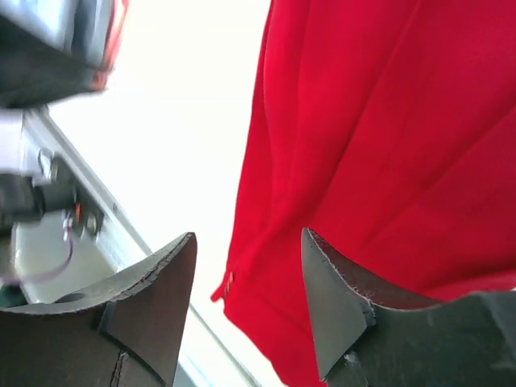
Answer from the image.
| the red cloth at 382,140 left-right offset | Right: 10 cm. |
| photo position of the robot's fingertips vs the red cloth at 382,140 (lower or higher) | Lower. |
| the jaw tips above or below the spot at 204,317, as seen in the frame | Above. |
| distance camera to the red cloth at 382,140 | 23 cm. |
